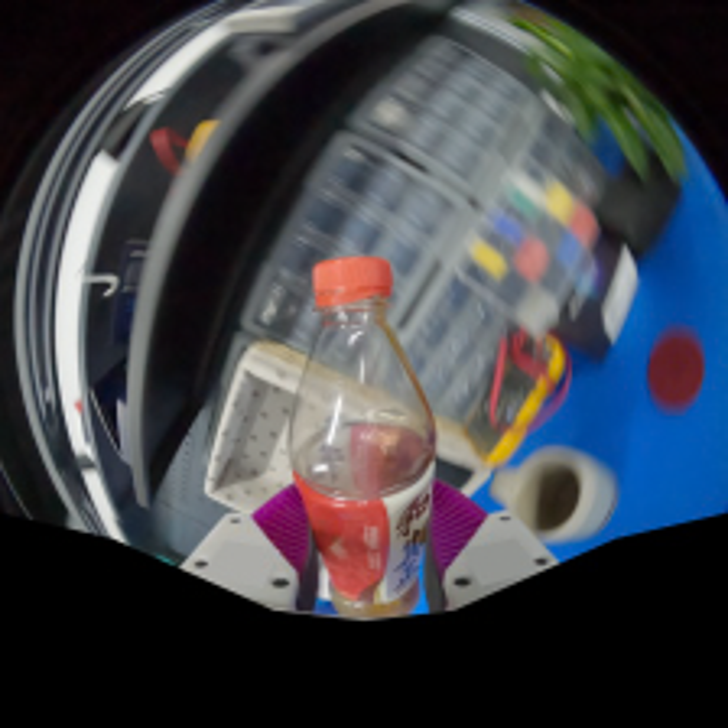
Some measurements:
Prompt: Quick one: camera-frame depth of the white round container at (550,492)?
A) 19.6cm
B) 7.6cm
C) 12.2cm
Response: A

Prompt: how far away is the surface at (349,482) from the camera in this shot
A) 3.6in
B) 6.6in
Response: A

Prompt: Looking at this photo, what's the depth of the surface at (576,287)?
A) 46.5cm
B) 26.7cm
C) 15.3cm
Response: B

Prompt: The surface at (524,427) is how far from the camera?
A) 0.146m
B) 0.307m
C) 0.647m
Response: B

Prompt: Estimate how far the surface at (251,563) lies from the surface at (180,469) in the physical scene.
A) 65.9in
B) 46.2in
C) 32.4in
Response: C

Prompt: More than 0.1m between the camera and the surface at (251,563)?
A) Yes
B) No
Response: B

